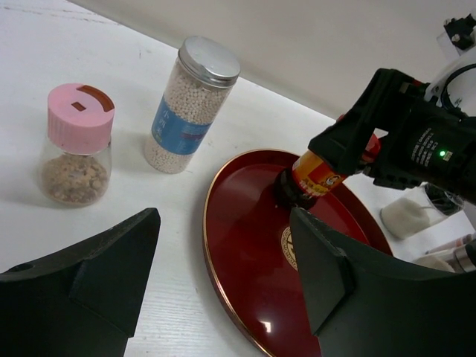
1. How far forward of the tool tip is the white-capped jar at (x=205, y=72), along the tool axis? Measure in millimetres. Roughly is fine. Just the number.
150
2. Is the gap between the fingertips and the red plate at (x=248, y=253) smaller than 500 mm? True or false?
True.
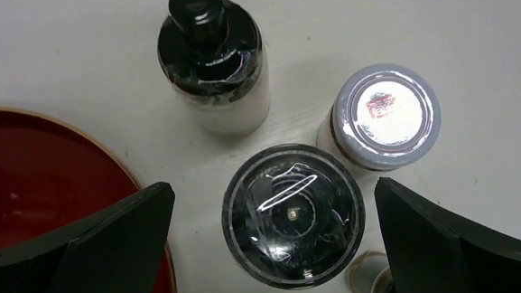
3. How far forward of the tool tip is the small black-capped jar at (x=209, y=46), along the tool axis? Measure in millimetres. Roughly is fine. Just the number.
70
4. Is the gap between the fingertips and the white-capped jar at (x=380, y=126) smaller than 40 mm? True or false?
False.
